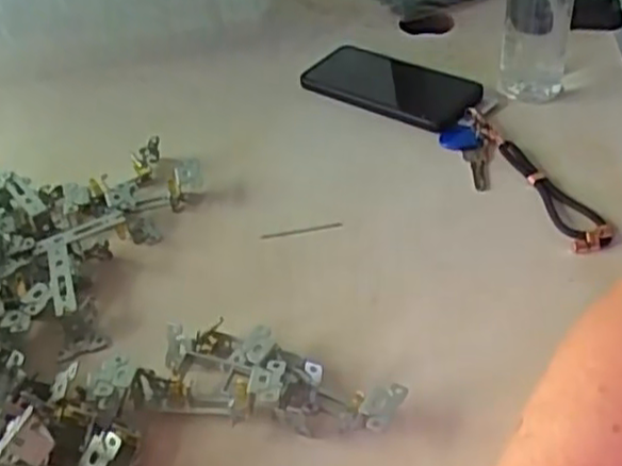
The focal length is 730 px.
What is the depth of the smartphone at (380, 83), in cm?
69.6
